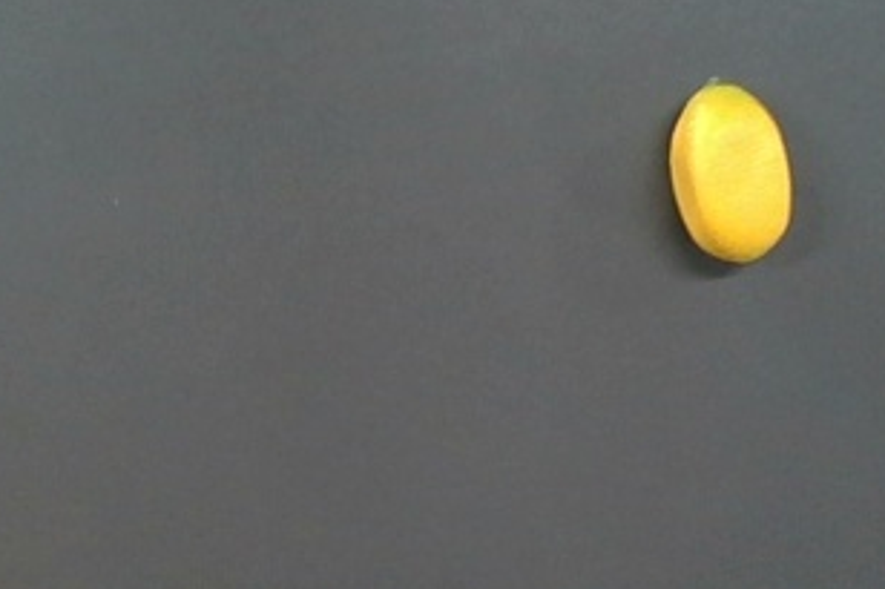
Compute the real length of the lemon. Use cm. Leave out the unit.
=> 8.5
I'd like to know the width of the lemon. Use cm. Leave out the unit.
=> 5.2
